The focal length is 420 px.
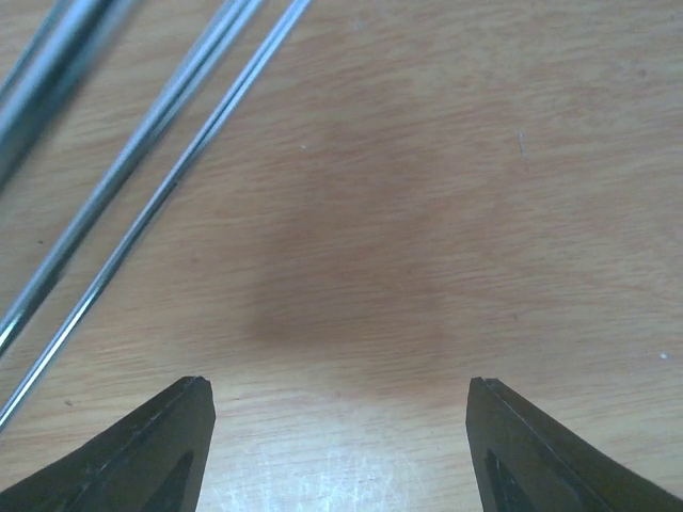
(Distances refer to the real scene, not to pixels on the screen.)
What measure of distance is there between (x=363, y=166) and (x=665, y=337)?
0.093m

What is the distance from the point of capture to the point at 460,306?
114mm

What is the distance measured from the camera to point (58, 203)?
117 millimetres

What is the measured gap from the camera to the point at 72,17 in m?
0.113

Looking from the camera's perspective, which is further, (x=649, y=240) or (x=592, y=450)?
(x=649, y=240)

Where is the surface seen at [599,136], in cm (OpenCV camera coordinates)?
(6.9, -3.1, 10.9)

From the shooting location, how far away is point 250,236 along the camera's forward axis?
0.377 ft

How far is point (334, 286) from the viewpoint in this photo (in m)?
0.115

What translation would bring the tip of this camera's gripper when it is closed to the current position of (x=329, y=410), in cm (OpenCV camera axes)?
(-0.3, 1.0, 2.2)

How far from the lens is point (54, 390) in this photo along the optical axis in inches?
4.73

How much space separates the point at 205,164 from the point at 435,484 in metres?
0.110

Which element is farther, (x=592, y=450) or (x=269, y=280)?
(x=269, y=280)

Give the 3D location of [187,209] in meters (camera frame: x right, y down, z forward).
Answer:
(-0.042, -0.012, 0.115)

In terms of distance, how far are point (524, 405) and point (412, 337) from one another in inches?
1.64

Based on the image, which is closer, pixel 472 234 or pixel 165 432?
pixel 165 432

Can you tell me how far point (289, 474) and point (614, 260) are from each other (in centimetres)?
10.7

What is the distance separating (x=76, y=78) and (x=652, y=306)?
16.9 cm

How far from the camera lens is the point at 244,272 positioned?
116mm

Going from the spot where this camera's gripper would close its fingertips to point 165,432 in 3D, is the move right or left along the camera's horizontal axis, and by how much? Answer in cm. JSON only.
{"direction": "left", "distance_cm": 3.0}

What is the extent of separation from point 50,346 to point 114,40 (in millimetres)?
88

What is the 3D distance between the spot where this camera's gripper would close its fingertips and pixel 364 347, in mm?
23

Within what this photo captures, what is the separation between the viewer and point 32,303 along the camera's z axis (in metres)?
0.119

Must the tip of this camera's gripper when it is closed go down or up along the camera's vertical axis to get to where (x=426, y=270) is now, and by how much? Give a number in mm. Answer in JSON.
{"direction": "up", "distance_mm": 29}

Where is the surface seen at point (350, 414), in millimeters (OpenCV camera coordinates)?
(3, 45, 117)

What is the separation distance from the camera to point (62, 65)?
114mm
